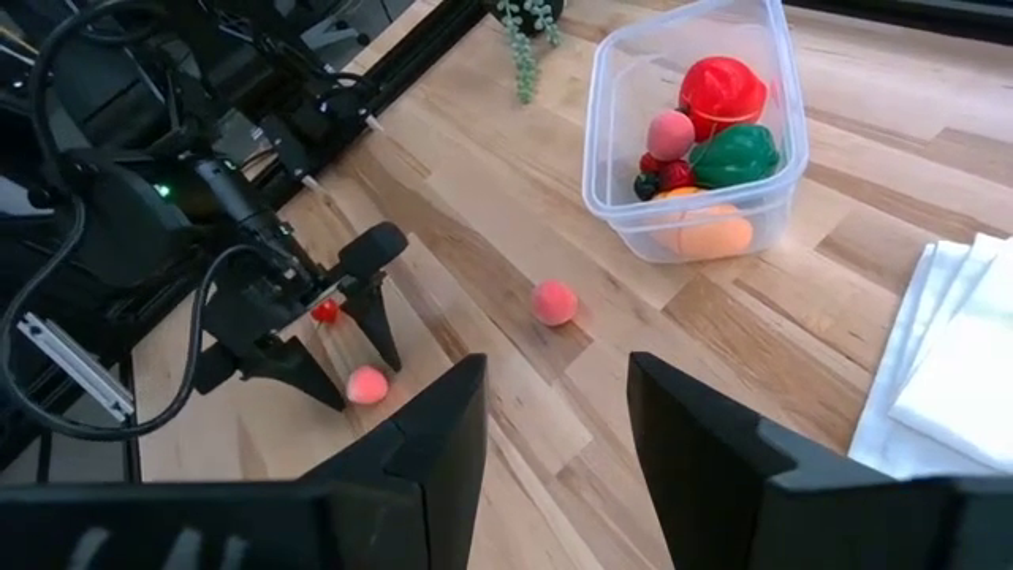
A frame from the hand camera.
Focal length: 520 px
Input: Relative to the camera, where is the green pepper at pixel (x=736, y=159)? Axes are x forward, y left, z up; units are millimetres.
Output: (324, -138, 80)
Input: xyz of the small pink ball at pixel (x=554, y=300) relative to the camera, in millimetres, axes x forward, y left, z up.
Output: (363, -26, -10)
